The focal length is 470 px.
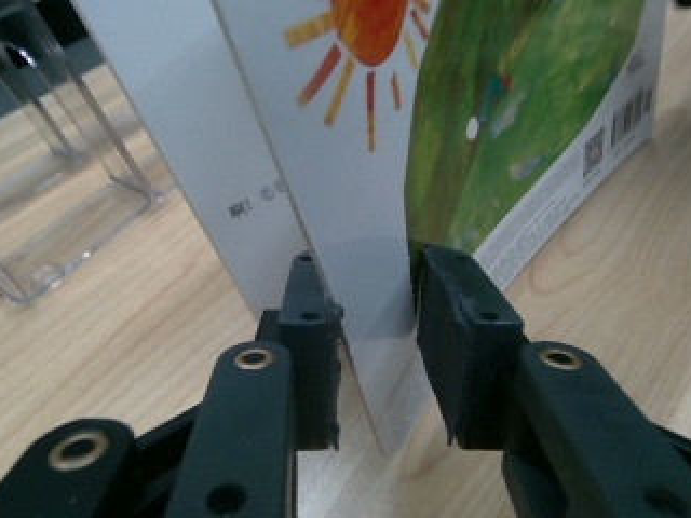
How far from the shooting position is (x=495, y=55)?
10.0 cm

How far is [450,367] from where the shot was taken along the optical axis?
81mm

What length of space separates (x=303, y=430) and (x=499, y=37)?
88mm

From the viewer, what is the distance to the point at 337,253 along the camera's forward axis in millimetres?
80

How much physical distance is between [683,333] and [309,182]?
5.08 inches

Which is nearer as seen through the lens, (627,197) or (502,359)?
(502,359)

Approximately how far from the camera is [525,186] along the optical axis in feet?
0.487

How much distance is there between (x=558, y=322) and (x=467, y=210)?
6.2 centimetres

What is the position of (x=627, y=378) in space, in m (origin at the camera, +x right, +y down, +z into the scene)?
(0.079, 0.034, 0.133)

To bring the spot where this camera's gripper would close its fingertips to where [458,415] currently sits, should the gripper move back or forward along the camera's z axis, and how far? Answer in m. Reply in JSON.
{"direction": "back", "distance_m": 0.036}

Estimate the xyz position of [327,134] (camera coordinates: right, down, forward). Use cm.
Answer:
(-0.3, -1.9, 7.2)

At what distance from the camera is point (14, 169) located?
32.3 centimetres

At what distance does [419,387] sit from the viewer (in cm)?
12.0

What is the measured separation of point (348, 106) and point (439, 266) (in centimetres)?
3.5

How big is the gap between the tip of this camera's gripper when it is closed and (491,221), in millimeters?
42

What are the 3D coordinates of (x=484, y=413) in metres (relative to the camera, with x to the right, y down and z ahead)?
(0.022, 0.025, 0.076)

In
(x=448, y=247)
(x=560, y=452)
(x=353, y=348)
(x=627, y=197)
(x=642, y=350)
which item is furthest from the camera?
(x=627, y=197)

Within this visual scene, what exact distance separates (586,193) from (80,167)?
293 millimetres

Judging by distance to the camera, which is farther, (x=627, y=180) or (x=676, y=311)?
(x=627, y=180)

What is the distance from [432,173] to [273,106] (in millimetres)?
41

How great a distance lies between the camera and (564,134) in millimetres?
155

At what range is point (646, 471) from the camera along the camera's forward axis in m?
0.049

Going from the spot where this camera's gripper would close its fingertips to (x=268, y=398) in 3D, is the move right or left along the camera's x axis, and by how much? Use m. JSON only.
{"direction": "left", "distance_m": 0.016}

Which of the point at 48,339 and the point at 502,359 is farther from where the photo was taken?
the point at 48,339

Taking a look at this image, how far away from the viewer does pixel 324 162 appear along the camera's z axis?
73 mm

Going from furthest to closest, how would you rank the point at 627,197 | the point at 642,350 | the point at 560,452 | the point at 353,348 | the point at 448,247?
the point at 627,197
the point at 642,350
the point at 448,247
the point at 353,348
the point at 560,452

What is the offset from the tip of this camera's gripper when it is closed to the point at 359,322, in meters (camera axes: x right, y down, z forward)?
(-0.004, 0.004, -0.026)
